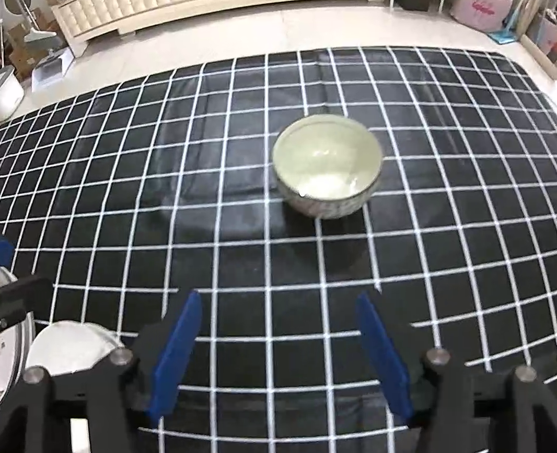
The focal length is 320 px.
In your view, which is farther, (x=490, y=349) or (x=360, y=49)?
(x=360, y=49)

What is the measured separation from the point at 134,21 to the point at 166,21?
177 millimetres

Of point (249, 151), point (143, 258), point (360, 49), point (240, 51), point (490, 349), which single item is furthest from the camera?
point (240, 51)

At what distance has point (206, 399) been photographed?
0.245 meters

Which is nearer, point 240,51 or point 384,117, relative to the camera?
point 384,117

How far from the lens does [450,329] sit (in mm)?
251

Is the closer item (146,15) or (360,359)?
(360,359)

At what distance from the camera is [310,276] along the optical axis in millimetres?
289

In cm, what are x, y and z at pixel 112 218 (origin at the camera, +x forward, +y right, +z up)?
(33.5, -19.2, 0.7)

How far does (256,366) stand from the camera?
0.840 ft

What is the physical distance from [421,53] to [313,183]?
0.322 metres

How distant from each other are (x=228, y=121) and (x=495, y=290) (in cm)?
36.4

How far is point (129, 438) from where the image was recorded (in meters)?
0.051

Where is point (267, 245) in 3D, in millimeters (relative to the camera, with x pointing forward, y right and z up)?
(306, -10, -18)

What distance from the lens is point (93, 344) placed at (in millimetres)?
198

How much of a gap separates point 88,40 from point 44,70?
315 mm

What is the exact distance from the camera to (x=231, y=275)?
296 mm

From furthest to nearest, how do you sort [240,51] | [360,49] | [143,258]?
[240,51], [360,49], [143,258]

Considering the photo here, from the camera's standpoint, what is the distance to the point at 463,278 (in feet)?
0.888

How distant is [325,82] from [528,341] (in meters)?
0.403

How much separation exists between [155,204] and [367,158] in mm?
232

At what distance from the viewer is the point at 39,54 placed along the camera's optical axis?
124.8cm

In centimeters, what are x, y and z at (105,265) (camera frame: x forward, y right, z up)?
(31.0, -18.8, -4.4)
